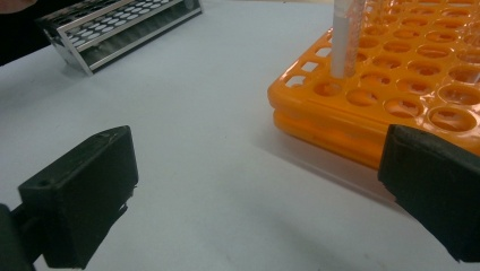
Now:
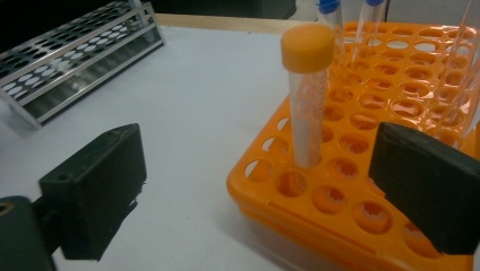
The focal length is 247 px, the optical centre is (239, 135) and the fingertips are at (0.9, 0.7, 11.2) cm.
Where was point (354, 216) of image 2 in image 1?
[386, 107]
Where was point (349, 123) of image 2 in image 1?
[383, 49]
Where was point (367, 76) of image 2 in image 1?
[402, 16]
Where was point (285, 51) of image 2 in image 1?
out of view
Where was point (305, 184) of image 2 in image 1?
[340, 88]
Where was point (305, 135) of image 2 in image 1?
[344, 47]
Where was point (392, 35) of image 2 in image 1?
out of view
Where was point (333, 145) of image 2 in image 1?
[367, 63]
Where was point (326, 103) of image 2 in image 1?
[362, 36]
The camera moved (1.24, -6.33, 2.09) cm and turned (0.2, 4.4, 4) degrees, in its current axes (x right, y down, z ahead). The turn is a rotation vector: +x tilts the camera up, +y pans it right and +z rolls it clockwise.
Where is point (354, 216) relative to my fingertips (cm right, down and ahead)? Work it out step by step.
Match in image 1: (386, 107)
Lens distortion: small
Without the rotation = (386, 107) rotated by (-0.2, -4.4, -4) degrees = (359, 100)
Disparity in y = 100 - 216 = -116 px
Pixels from centre = 100 - 135 = -35 px
Depth = (focal length * move down - pixels from centre * move ahead) / disparity = (247 * (-6.33) - (-35) * 2.09) / (-116) = (-1563.51 - (-73.15)) / (-116) = -1490.36 / (-116) = 12.8 cm
Right of the camera = (x - centre x) * depth / focal length = (354 - 239) * 12.8 / 247 = 6.0 cm
Down from the camera = (y - centre y) * depth / focal length = (216 - 135) * 12.8 / 247 = 4.2 cm
From the fingertips = (right, down, depth) - fingertips = (6.0, 4.2, 12.8) - (0.9, 0.7, 11.2) = (5.1, 3.5, 1.6) cm
Would the fingertips close on that exact spot? no
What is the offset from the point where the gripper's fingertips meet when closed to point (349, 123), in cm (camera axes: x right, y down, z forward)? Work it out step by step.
Match in image 1: (383, 49)
Lens distortion: small
Without the rotation = (383, 49) rotated by (-0.2, -4.4, -4) degrees = (353, 45)
Disparity in y = 45 - 123 = -78 px
Pixels from centre = 45 - 135 = -90 px
Depth = (focal length * move down - pixels from centre * move ahead) / disparity = (247 * (-6.33) - (-90) * 2.09) / (-78) = (-1563.51 - (-188.1)) / (-78) = -1375.41 / (-78) = 17.6 cm
Right of the camera = (x - centre x) * depth / focal length = (349 - 239) * 17.6 / 247 = 7.8 cm
Down from the camera = (y - centre y) * depth / focal length = (123 - 135) * 17.6 / 247 = -0.9 cm
From the fingertips = (right, down, depth) - fingertips = (7.8, -0.9, 17.6) - (0.9, 0.7, 11.2) = (6.9, -1.6, 6.4) cm
Would the fingertips close on that exact spot? no
